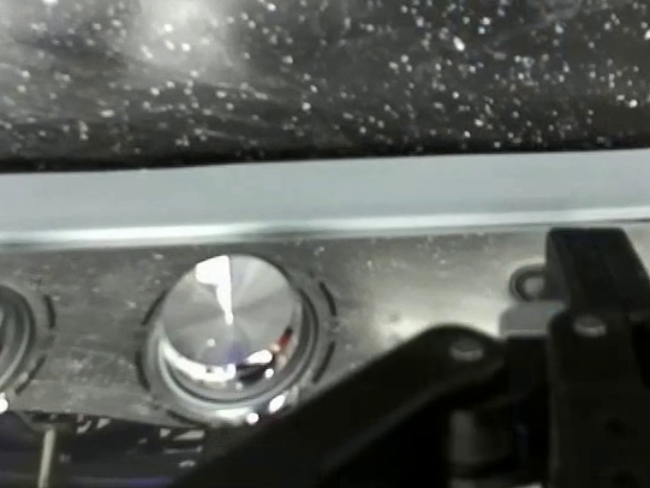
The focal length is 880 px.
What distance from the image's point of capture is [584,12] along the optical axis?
0.179m

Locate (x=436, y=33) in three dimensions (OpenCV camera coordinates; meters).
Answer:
(0.024, -0.045, 0.185)

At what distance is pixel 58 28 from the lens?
0.190 m

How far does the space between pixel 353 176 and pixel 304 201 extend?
0.52 inches

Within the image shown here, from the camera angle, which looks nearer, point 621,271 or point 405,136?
point 621,271

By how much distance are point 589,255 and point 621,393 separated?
0.052 metres

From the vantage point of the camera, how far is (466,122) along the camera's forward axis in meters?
0.205

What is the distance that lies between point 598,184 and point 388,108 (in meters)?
0.051

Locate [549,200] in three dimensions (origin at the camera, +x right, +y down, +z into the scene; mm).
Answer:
(50, -10, 191)

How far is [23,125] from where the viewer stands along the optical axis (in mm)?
213

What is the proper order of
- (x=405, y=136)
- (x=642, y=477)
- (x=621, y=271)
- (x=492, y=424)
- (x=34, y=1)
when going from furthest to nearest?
1. (x=405, y=136)
2. (x=34, y=1)
3. (x=621, y=271)
4. (x=492, y=424)
5. (x=642, y=477)

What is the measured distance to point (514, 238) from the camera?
0.623 feet

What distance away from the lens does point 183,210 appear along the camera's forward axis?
196mm

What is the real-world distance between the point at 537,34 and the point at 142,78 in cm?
8.8

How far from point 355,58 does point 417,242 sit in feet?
0.140

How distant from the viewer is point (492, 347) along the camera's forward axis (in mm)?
120

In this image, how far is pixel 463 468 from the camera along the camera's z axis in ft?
0.406

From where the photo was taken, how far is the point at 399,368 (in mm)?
116

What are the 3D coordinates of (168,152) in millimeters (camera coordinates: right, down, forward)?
(-37, -22, 217)

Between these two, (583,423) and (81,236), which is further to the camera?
(81,236)

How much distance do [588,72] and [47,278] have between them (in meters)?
0.127

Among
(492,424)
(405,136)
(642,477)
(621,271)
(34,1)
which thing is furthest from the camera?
(405,136)

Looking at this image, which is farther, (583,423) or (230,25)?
(230,25)
